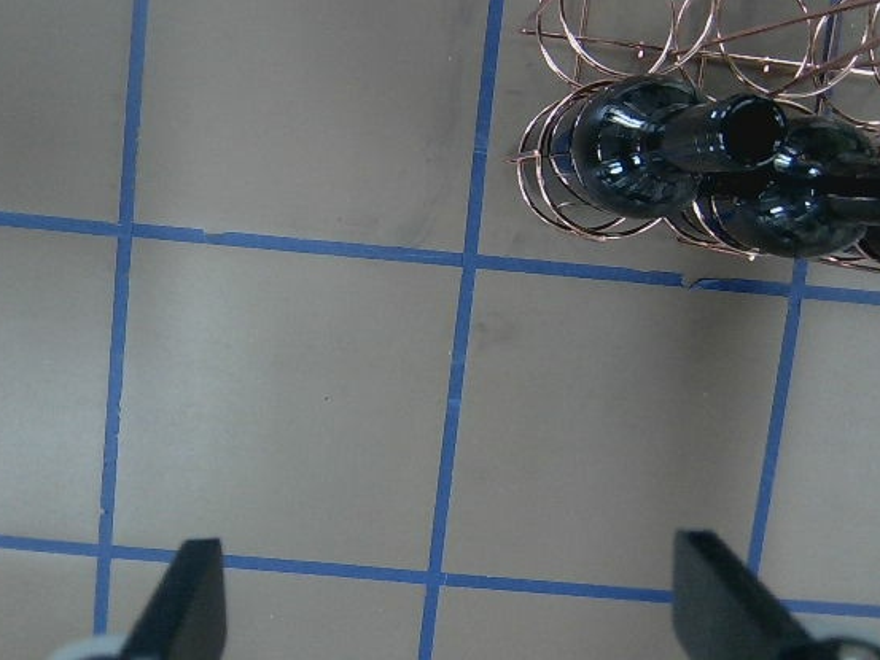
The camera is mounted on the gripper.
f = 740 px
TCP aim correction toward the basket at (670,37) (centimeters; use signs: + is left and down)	[-16.5, -17.5]
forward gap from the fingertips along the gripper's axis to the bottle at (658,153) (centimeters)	17.4
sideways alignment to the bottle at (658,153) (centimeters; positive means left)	-10.5
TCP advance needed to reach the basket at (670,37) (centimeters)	32.8
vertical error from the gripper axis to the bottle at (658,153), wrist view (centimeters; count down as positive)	-9.3
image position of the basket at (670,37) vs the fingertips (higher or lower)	higher
